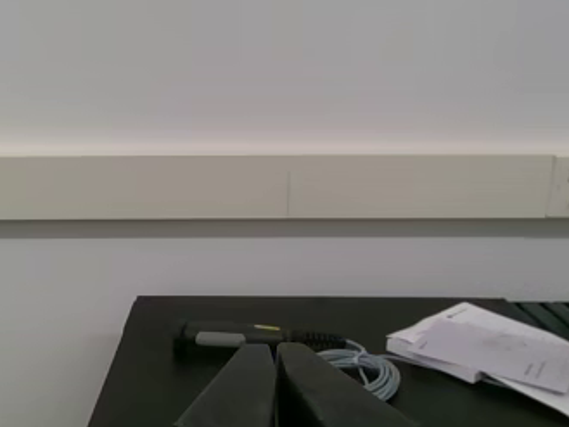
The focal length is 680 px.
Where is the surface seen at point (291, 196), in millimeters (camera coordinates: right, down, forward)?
(8, -25, 1034)

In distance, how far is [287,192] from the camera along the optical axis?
1032mm

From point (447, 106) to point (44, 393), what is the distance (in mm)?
784

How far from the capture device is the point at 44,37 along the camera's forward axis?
3.073 ft

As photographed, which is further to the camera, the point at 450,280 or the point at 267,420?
the point at 450,280

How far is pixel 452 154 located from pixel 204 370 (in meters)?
0.505

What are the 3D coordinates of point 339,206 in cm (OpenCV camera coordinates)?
(8.2, -0.9, 105.2)

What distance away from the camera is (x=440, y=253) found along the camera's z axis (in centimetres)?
112.4

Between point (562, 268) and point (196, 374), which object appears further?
point (562, 268)

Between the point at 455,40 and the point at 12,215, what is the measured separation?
27.45 inches

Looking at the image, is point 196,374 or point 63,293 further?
point 63,293

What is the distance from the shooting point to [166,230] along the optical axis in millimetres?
1035

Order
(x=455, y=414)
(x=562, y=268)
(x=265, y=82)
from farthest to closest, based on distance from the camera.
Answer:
(x=562, y=268) → (x=265, y=82) → (x=455, y=414)

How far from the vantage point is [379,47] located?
3.313 ft

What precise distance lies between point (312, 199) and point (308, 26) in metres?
0.250

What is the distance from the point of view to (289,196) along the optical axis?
103.4cm

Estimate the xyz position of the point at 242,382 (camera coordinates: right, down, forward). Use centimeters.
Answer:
(-0.5, 2.2, 8.7)

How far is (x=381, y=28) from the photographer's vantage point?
3.292 feet

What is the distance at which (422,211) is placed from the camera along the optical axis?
1.077m

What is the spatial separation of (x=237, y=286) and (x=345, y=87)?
1.134ft

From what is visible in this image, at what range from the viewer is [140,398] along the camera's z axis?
773mm

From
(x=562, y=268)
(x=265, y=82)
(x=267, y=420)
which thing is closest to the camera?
(x=267, y=420)

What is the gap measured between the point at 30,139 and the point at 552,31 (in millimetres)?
780
